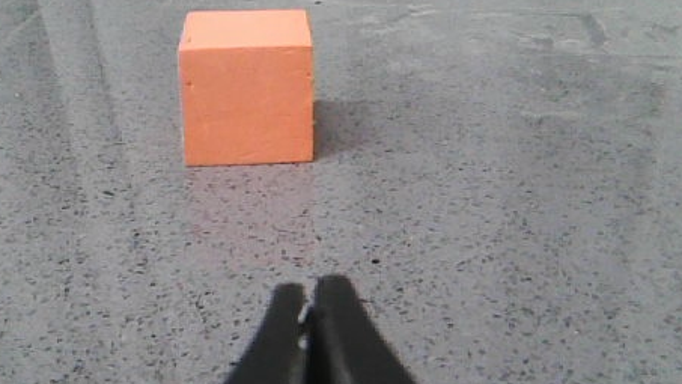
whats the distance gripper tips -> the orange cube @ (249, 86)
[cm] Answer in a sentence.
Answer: The separation between the fingertips and the orange cube @ (249, 86) measures 23 cm.
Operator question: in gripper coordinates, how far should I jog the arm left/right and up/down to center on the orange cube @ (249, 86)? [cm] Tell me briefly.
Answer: Go 3 cm to the left and 3 cm down.
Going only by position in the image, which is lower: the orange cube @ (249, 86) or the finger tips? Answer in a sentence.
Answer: In the image, the finger tips appear lower than the orange cube @ (249, 86).
